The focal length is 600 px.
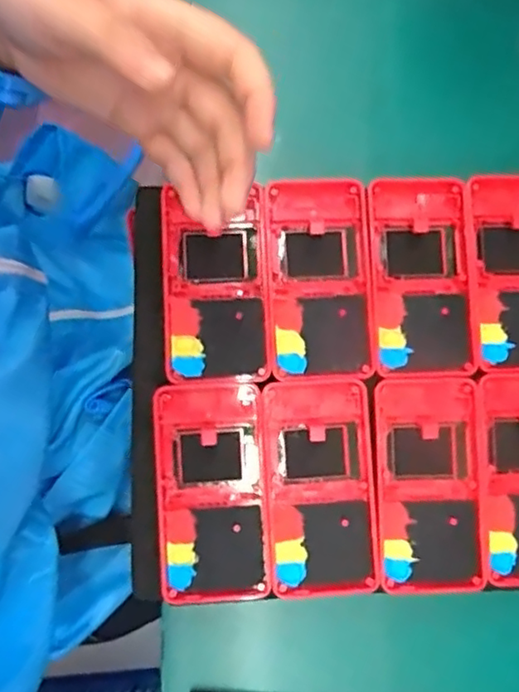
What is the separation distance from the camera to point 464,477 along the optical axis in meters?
0.353

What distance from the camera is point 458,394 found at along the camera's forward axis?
0.358m

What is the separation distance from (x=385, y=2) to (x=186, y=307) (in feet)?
1.067

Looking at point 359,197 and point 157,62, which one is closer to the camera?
point 157,62

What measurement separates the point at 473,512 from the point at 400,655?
95 mm

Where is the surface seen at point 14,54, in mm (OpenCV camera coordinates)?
(-115, -137, 291)

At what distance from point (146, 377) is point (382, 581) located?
18.1cm

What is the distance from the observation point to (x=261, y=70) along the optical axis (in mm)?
251

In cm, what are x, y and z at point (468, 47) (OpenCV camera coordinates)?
(15.9, -22.6, 46.8)

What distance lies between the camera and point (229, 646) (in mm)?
362

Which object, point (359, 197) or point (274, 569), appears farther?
point (359, 197)

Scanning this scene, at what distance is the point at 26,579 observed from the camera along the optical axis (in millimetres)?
315

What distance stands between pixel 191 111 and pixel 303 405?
0.554 feet

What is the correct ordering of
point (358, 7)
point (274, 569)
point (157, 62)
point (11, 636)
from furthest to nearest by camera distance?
point (358, 7), point (274, 569), point (11, 636), point (157, 62)

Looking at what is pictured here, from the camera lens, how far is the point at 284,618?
0.358 meters

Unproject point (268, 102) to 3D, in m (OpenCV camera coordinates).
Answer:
(0.004, -0.099, 0.250)

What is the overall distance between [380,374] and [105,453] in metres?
0.211

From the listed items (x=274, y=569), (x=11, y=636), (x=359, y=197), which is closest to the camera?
(x=11, y=636)

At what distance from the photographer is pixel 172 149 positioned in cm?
30.4

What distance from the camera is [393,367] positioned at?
363 millimetres

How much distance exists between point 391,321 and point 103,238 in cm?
27.7

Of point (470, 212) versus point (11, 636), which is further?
point (470, 212)

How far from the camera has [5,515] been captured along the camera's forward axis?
0.286 m
